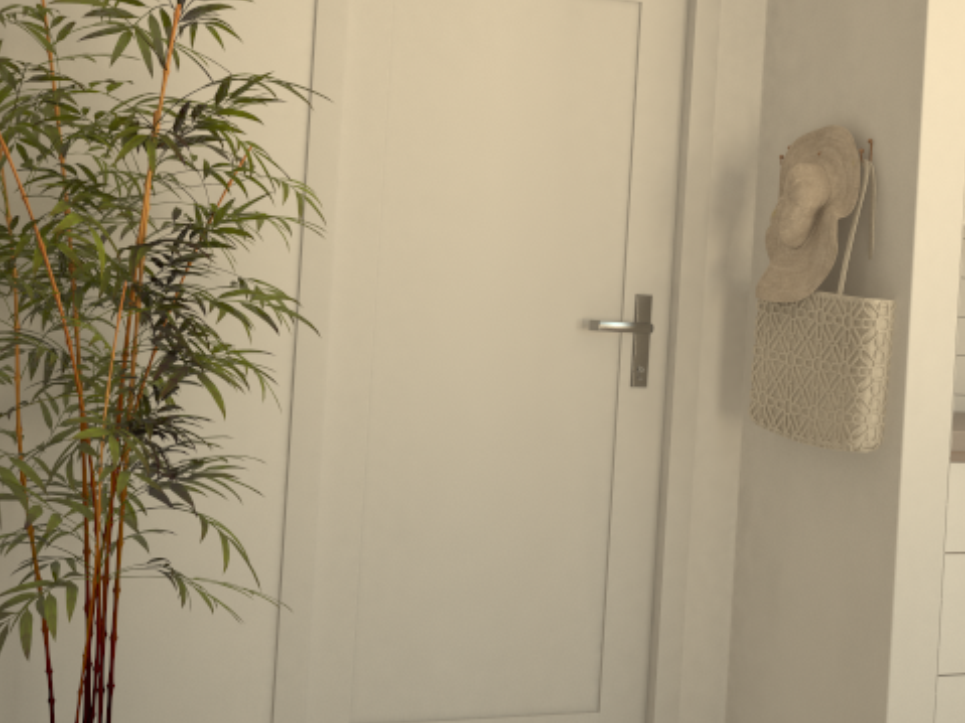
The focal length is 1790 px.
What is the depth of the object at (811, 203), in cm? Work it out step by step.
Edges: (831, 126), (798, 300)
Actual size ~ 38.0 cm
Apparent size = sqrt((831 - 798)**2 + (300 - 126)**2) = 177 px
Distance = focal length * actual size / apparent size = 1790 * 38.0 / 177 = 384.3 cm
